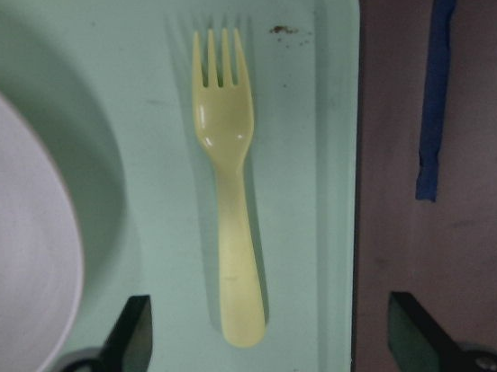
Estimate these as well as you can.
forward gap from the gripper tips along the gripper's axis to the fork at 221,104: 2.5 centimetres.
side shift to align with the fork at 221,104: 1.8 centimetres left.
